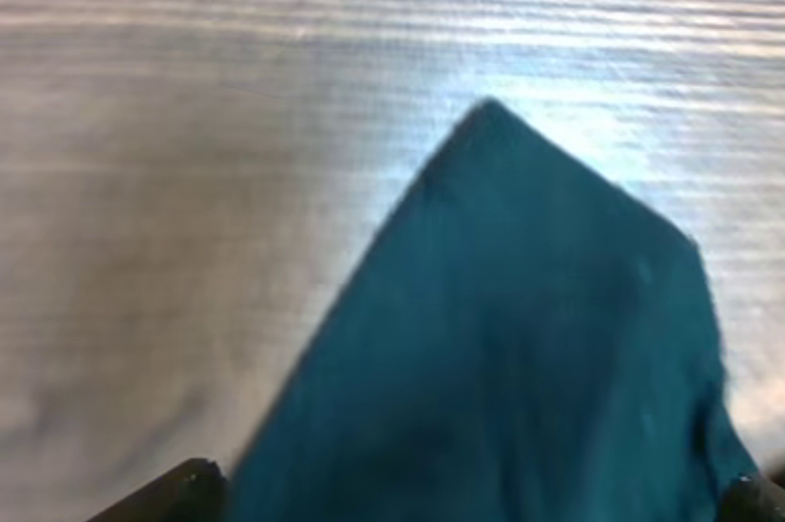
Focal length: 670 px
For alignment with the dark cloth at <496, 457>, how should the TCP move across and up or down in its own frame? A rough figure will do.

Right: 1 centimetre, then down: 6 centimetres.

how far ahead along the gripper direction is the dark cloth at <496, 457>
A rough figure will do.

~7 centimetres.

